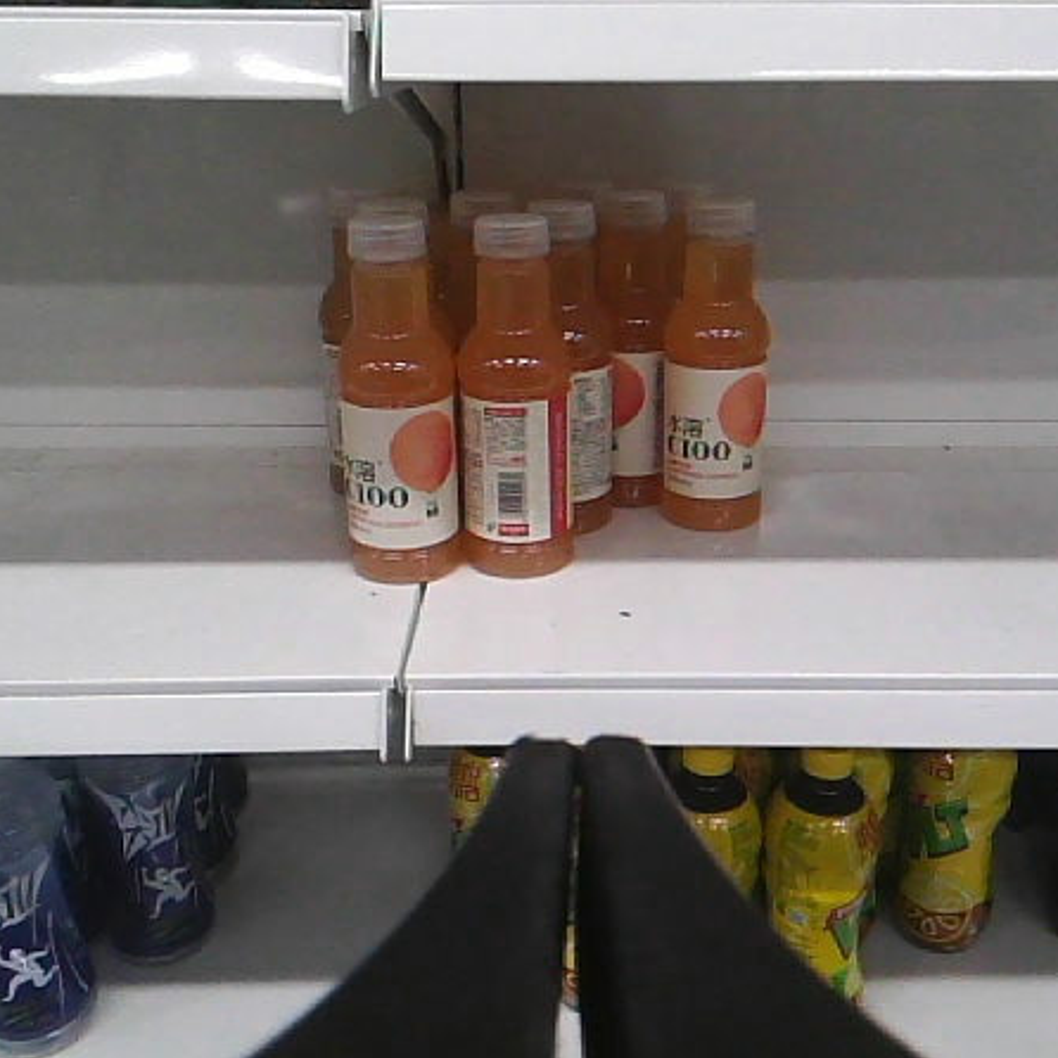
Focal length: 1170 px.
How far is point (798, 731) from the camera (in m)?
0.567
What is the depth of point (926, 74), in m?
0.444
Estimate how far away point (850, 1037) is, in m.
0.068
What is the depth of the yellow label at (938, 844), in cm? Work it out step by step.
Physical size ≈ 5.6 cm
Opposite edges: (904, 841), (991, 851)
Size in the image = √((991 − 904)² + (851 − 841)²) = 88 px
Distance = focal length × physical size / size in the image = 1170 × 5.6 / 88 = 74.5 cm
